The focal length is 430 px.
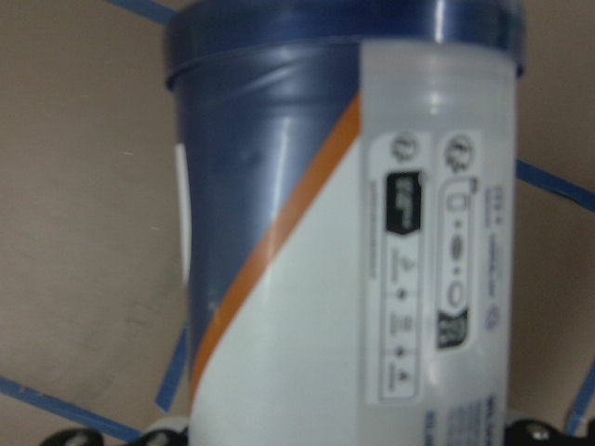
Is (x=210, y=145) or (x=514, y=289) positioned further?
(x=514, y=289)

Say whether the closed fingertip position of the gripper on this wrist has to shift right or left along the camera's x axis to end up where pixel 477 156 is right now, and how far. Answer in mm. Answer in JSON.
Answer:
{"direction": "right", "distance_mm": 22}

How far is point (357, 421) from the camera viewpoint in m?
0.08

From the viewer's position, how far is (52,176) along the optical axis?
0.25m

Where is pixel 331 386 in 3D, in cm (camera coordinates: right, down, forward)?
(0.6, 3.0, 8.1)

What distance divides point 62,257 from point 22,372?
0.250 ft

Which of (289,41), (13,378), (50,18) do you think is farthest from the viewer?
(13,378)

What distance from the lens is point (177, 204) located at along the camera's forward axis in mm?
251

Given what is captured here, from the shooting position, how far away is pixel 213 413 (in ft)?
0.29

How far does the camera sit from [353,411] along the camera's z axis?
8.1 cm

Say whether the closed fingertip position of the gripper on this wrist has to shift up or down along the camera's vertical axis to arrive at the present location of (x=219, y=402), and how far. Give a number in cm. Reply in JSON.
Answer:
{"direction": "up", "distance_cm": 2.2}

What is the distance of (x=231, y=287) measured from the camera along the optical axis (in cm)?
8.3

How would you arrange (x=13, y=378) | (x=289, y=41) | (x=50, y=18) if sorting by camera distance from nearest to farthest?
(x=289, y=41), (x=50, y=18), (x=13, y=378)

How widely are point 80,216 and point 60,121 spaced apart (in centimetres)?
5.5

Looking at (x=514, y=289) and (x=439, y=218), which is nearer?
(x=439, y=218)

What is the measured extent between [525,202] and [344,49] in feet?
0.72

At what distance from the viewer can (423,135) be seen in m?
0.08

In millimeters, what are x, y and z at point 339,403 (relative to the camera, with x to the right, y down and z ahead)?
(8, 34, 81)

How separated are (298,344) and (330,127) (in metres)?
0.04

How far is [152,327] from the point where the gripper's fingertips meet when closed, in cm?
14.0

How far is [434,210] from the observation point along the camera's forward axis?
80 millimetres

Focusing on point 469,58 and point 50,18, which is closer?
point 469,58

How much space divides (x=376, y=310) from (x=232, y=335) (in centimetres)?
2.8

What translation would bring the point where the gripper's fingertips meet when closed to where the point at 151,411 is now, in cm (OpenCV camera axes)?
(-10.3, 5.7, 10.4)

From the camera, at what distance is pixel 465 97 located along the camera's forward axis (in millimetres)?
82

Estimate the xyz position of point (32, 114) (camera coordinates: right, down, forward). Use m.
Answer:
(-0.150, -0.062, 0.243)

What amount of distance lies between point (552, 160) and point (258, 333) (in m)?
0.24
